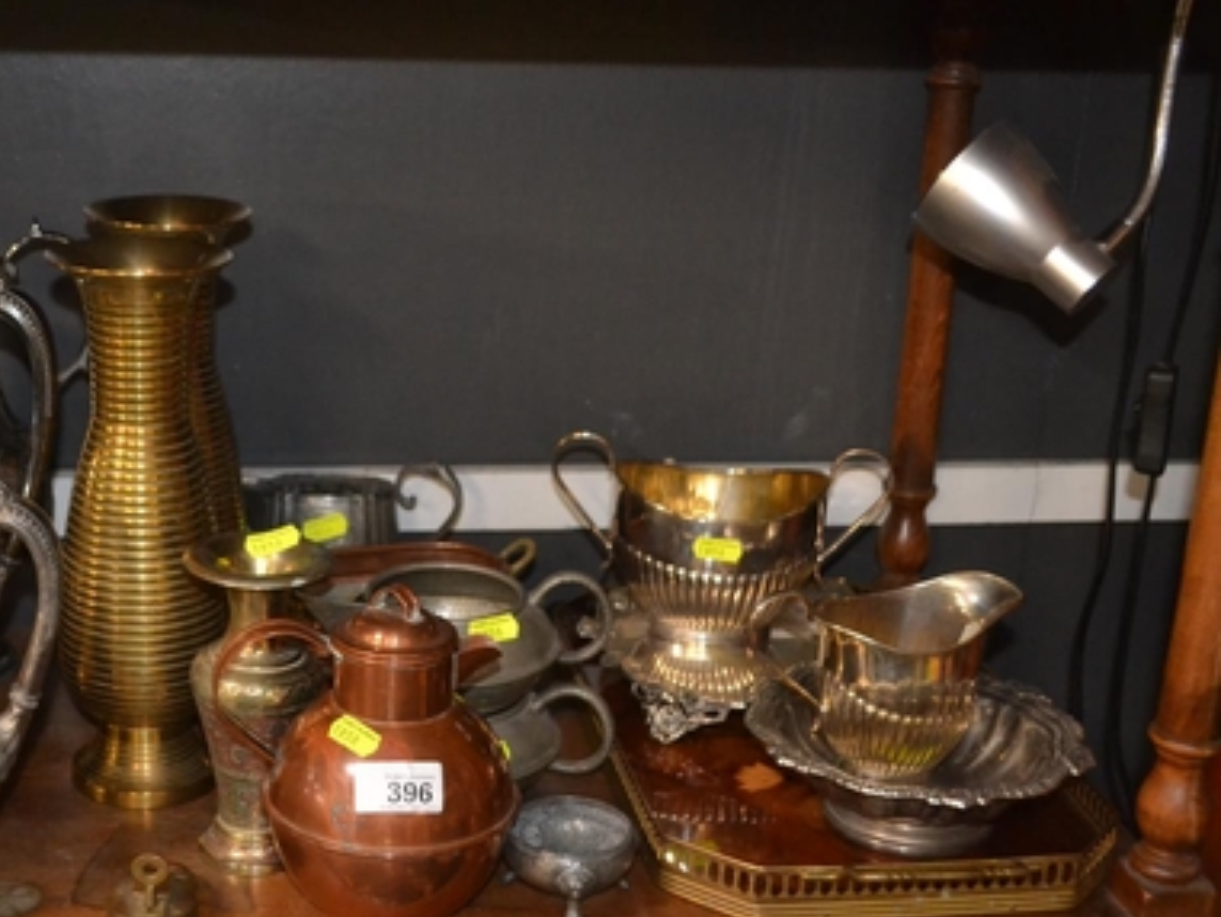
> depth from camera for the tall brass vase at (139, 521)
Use meters.
1.24 m
> between point (847, 351) and the silver-plated tray at (950, 790) which is further from camera
point (847, 351)
> Please compute the straight-line distance between the brass tray at (818, 870) and the copper kettle at (386, 771). Use meters.
0.21 m
> Is point (719, 14) more remote from the camera than the copper kettle? (Y/N)
Y
> How far apart are point (1184, 703) and point (847, 351) in real space, point to point? Use meters.
0.33 m
> Depth reading at the brass tray at (818, 870)? Use meters.
1.19 m
> Say the depth of point (809, 575). Use meters.
1.31 m
> Give me the depth of point (1184, 703). Use meters.
1.18 m
